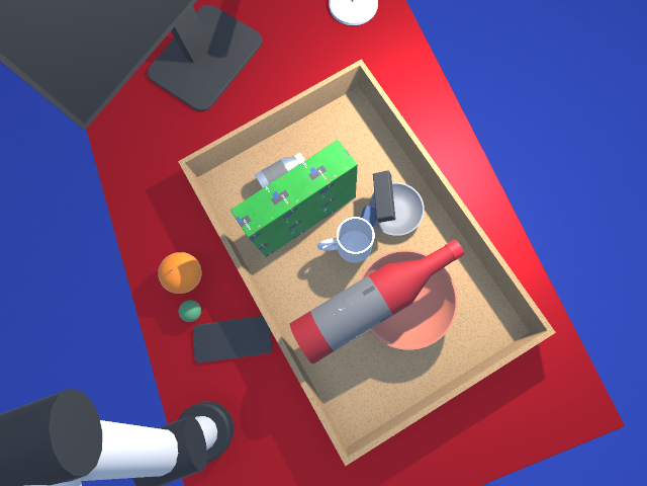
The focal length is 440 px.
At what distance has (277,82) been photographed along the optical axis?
930 millimetres

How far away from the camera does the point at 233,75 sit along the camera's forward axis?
3.043ft

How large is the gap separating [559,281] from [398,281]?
1.286 m

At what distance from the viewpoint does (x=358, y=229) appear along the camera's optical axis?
2.717ft

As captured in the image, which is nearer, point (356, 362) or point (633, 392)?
point (356, 362)

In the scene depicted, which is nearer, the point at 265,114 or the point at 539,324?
the point at 539,324

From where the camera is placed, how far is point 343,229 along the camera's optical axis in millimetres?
797

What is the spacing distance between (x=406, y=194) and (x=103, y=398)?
1472 mm

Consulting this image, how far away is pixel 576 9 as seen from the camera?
1.956 m

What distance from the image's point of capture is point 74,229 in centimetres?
184.2

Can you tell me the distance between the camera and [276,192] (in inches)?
27.51

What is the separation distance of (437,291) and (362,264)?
0.144m

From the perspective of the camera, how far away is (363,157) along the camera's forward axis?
0.878 meters

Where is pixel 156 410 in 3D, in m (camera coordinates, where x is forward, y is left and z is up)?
(1.659, 0.632, -0.632)

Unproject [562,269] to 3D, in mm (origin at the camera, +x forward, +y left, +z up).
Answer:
(1701, -926, -104)

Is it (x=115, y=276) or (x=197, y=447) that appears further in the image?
(x=115, y=276)

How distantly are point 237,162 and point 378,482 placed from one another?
64.5cm

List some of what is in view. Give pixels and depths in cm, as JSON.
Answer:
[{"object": "phone", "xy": [232, 339], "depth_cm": 80.5}, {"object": "bottle", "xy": [278, 169], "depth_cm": 83.4}, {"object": "mug", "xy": [351, 240], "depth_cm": 83.7}, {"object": "ball", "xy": [189, 311], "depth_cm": 79.0}]
